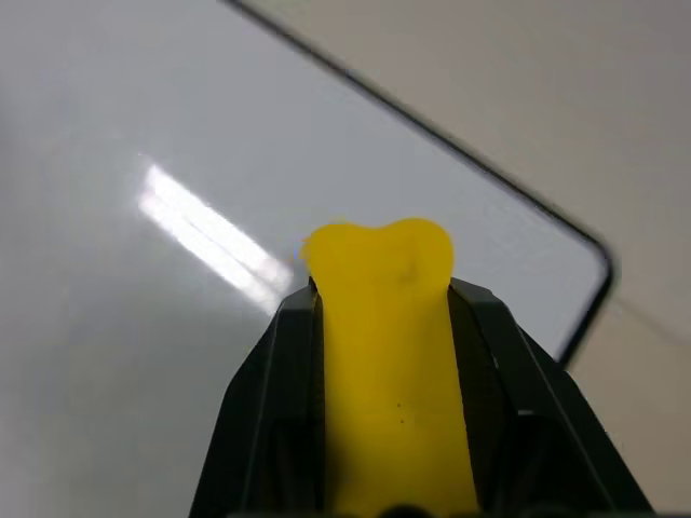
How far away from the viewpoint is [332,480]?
77 millimetres

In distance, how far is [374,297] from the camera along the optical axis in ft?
0.30

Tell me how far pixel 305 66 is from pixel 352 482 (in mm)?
124

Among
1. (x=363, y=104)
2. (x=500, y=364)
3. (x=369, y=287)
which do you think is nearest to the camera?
(x=500, y=364)

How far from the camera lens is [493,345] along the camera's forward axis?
70mm

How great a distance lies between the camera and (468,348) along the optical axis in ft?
0.26

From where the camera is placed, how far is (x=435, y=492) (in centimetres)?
7.5

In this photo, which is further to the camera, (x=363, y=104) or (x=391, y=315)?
(x=363, y=104)

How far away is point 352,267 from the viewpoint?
9.5 centimetres

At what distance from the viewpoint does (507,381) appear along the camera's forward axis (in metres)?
0.07

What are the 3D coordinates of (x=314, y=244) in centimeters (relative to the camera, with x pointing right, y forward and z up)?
(-0.6, 10.2, 0.3)

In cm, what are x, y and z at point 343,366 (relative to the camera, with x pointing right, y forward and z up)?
(0.1, 8.6, -2.2)

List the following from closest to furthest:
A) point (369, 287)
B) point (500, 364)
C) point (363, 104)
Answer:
point (500, 364) < point (369, 287) < point (363, 104)

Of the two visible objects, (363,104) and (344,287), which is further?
(363,104)

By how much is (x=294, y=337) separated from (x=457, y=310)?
0.04m

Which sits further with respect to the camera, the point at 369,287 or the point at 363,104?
the point at 363,104

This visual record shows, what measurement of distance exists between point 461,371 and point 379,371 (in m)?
0.02

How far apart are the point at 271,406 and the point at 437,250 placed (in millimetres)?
56

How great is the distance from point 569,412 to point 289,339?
0.147 ft

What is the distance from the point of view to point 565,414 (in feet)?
0.20

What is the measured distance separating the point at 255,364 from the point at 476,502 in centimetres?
4.6

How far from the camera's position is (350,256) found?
97 mm

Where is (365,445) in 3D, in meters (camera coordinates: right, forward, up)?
(0.005, 0.080, -0.035)
